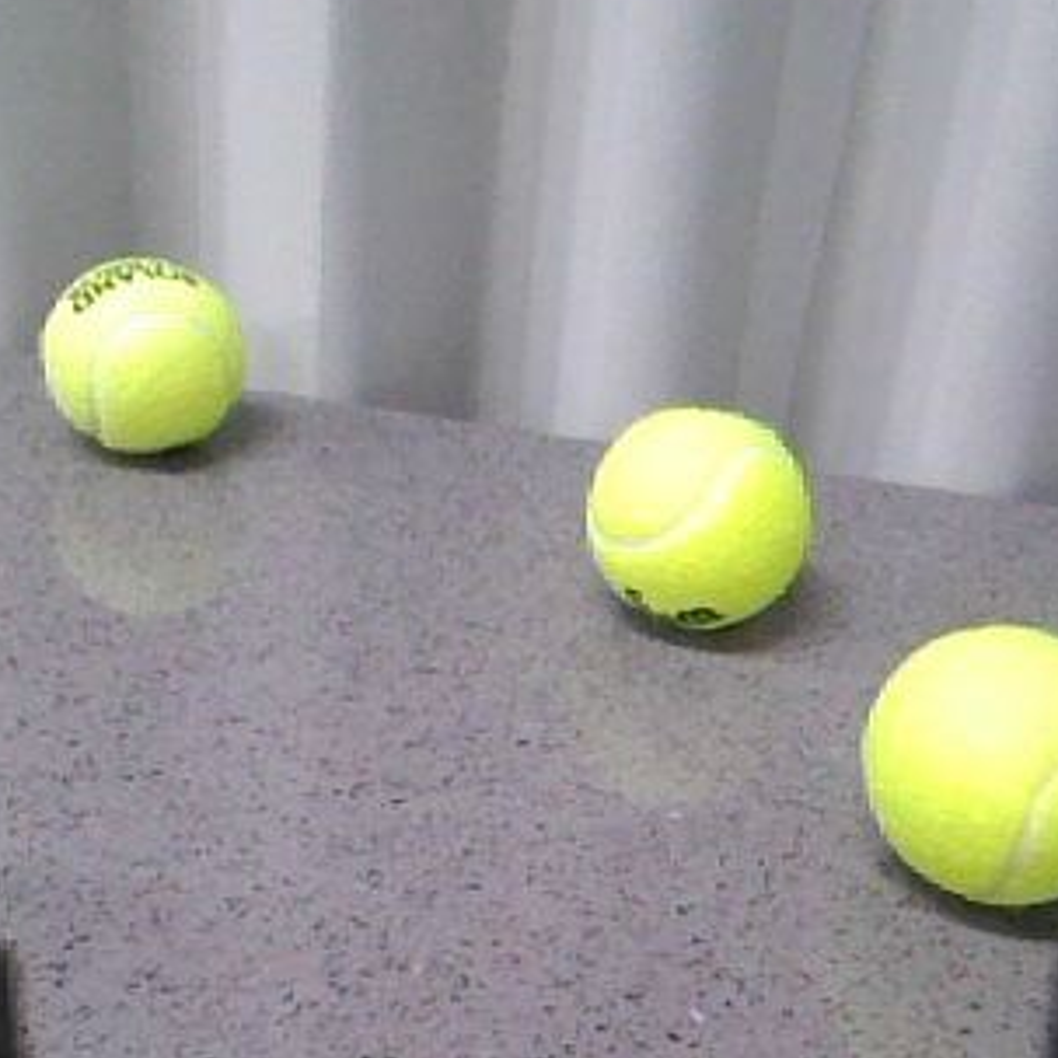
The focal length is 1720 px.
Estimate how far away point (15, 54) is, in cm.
64.1
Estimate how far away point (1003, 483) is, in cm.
64.6
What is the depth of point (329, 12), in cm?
59.2
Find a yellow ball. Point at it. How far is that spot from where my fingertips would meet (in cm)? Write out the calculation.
Where the fingertips would meet: pixel (553, 1046), depth ≈ 11.7 cm
Yellow ball: pixel (1003, 745), depth ≈ 39.2 cm
Forward = object depth - fingertip depth = 39.2 - 11.7 = 27.5 cm
Right of the fingertips ≈ 11.0 cm
Down from the fingertips ≈ 0.7 cm
Total distance = √(forward² + right² + down²) = √(27.5² + 11.0² + 0.7²) = 29.6 cm
